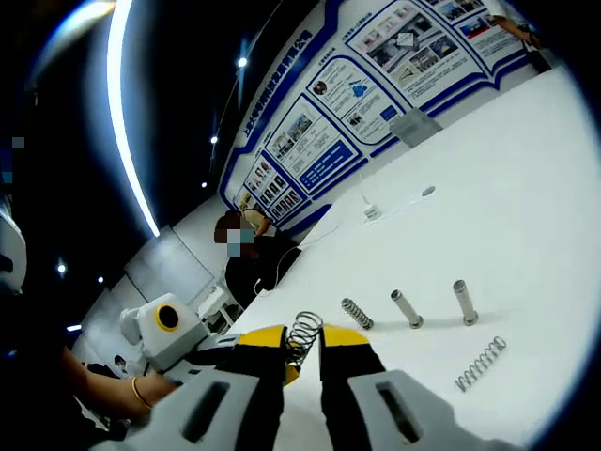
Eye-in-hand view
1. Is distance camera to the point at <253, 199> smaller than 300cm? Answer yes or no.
no
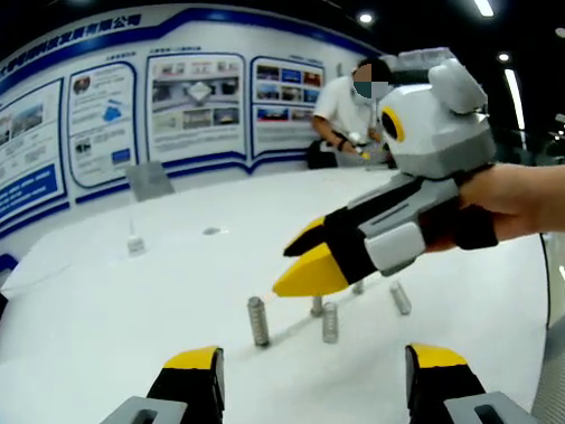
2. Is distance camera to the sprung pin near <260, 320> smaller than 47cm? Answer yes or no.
yes
